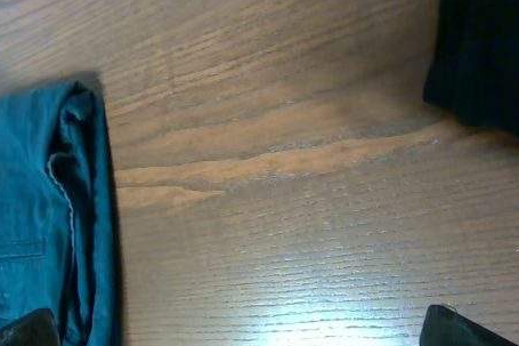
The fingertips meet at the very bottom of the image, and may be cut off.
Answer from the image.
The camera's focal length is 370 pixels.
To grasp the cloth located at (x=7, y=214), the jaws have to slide left.
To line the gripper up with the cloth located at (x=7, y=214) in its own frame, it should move 20.7 cm to the left and 7.6 cm down.
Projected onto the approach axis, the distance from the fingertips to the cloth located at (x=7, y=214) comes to 22.2 cm.
